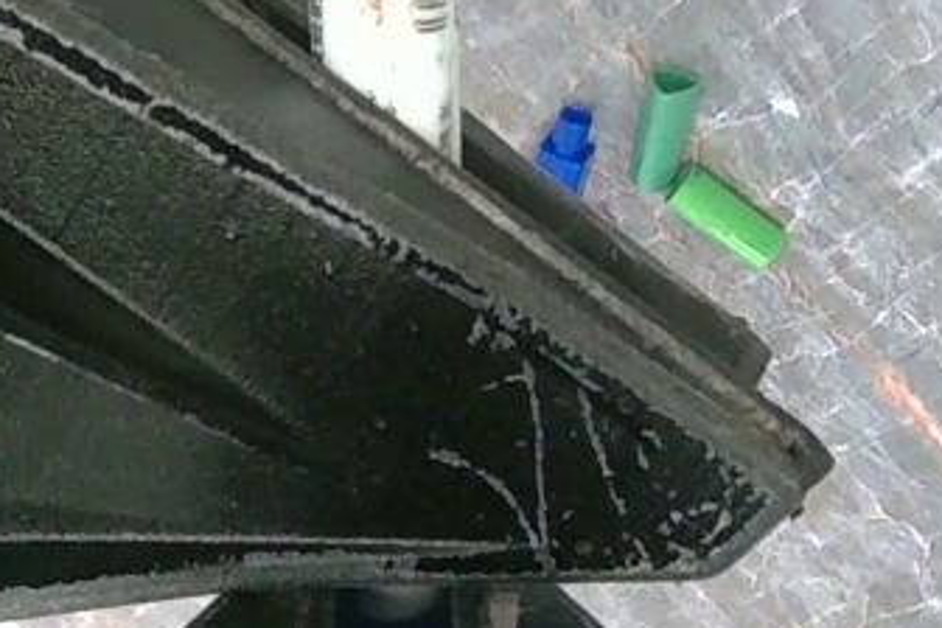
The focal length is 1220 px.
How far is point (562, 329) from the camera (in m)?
0.091
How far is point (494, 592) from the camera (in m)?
0.101
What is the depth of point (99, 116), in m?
0.089
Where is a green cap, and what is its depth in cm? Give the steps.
Position in the image: (707, 203)
Endpoints: (677, 183), (778, 253)
Size in the image = sqrt((778 - 677)^2 + (253 - 183)^2) = 123 px
Physical size: about 3.1 cm
Depth = focal length * physical size / size in the image = 1220 * 3.1 / 123 = 30.7 cm
